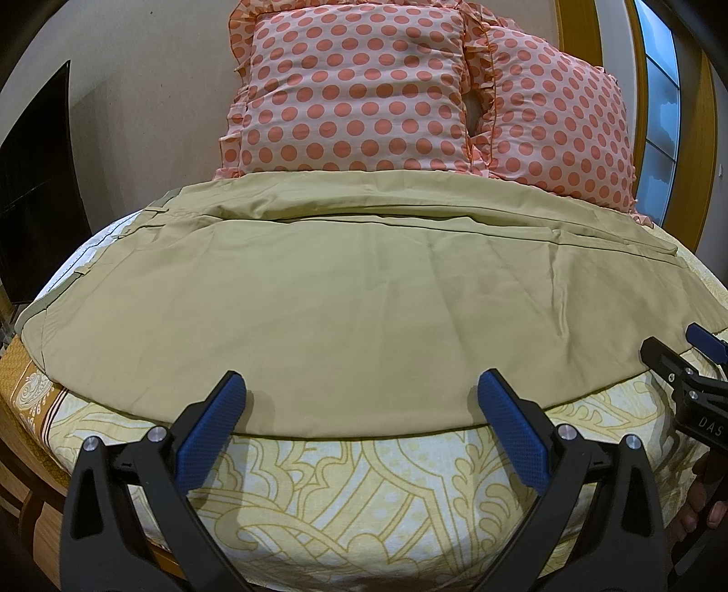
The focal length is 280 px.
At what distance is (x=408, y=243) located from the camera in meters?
0.217

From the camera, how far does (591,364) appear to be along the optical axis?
0.364 ft

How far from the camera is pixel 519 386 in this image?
10.8 cm

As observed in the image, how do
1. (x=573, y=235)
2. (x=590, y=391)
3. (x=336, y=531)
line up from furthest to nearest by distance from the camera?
(x=573, y=235) → (x=590, y=391) → (x=336, y=531)

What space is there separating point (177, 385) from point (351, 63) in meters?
0.509

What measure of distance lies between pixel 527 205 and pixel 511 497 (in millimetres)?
366

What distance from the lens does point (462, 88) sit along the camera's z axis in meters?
0.418

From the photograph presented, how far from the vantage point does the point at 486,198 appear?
0.330m

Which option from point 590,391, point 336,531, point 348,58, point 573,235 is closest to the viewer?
point 336,531

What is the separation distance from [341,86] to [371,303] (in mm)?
408

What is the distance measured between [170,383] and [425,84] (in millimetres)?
522

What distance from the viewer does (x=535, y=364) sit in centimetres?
11.7

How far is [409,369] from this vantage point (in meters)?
0.121

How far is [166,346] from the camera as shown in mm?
125

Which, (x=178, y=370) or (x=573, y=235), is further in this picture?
(x=573, y=235)

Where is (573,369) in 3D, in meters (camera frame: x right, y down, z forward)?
(0.108, 0.036, 0.110)

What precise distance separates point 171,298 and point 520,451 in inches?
8.11

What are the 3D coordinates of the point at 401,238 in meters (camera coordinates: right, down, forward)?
(0.032, -0.049, 0.225)

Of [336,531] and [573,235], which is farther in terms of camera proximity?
[573,235]

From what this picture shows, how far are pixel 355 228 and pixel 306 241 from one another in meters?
0.047

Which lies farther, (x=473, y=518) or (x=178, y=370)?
(x=178, y=370)

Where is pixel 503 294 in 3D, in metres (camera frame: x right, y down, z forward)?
(0.090, -0.003, 0.162)

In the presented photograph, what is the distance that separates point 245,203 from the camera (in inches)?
10.46
